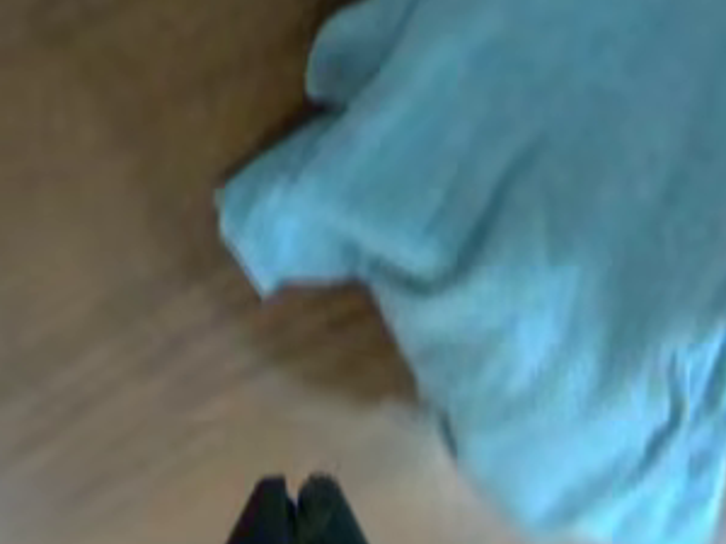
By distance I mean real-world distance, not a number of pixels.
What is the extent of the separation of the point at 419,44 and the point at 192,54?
0.194 ft

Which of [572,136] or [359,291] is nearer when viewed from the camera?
[572,136]

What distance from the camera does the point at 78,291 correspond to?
204mm

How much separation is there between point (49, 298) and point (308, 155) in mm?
78

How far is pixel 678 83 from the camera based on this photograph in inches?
7.95

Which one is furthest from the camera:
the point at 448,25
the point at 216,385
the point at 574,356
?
the point at 216,385

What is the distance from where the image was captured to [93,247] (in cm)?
20.3

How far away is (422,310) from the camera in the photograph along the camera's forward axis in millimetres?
197

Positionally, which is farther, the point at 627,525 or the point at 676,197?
the point at 627,525

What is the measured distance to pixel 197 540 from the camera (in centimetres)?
24.3

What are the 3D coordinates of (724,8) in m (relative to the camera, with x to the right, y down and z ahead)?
(0.091, -0.067, 0.201)

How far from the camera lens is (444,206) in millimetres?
193

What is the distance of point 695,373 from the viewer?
0.701 ft

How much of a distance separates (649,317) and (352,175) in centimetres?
8.6

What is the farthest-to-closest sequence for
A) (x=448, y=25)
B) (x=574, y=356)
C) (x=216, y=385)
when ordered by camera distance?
(x=216, y=385), (x=574, y=356), (x=448, y=25)

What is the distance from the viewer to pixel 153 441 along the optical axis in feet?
0.74

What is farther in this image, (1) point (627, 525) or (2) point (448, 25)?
(1) point (627, 525)

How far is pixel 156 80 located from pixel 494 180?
0.293 feet

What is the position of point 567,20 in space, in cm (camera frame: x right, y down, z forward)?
(5.0, -6.2, 19.3)

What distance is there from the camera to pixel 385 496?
270 millimetres

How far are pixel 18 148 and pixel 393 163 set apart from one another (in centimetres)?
9.3

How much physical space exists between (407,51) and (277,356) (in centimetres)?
9.9

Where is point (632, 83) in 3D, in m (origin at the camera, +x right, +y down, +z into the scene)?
(0.067, -0.047, 0.199)
